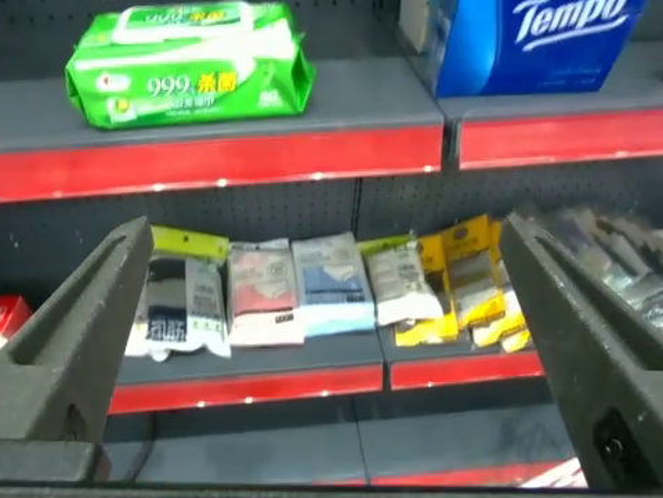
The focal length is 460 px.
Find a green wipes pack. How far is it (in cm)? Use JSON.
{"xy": [189, 62], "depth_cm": 36.0}
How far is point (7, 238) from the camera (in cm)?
80.0
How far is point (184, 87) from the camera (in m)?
0.372
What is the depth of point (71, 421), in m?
0.079
